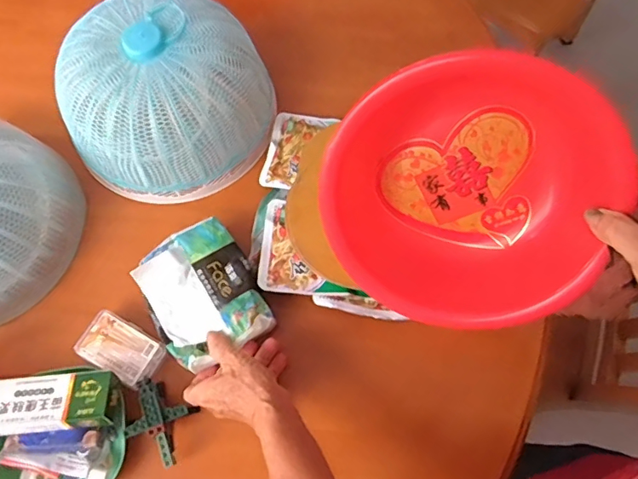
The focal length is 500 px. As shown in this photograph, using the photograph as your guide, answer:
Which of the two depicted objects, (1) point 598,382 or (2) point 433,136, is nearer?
(2) point 433,136

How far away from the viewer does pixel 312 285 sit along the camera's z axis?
1.762ft

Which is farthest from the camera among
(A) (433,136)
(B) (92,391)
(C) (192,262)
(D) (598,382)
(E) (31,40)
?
(D) (598,382)

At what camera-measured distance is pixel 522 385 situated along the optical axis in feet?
1.722

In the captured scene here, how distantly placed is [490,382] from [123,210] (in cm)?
45.9

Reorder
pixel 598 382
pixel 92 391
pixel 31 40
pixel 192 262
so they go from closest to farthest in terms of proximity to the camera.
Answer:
pixel 92 391, pixel 192 262, pixel 31 40, pixel 598 382

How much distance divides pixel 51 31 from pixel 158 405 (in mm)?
523

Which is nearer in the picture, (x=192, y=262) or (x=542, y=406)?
(x=192, y=262)

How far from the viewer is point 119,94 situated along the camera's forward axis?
529 millimetres

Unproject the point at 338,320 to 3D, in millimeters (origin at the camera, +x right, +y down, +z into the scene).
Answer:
(22, 90, 554)

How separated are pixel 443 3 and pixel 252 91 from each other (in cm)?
30.8

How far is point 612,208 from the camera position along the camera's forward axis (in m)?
0.366

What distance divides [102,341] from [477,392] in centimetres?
39.7

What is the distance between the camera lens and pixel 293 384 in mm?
538

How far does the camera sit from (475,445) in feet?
1.699

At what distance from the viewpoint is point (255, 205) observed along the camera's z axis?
0.598 m

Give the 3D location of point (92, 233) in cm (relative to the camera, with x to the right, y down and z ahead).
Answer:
(-26.5, -0.6, 59.2)

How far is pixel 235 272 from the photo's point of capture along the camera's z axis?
0.535 m

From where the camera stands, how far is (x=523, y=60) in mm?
328

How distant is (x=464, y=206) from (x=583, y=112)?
14.4 cm

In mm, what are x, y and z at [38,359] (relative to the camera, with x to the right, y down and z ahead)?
(-302, 129, 547)

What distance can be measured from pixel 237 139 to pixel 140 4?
6.95 inches
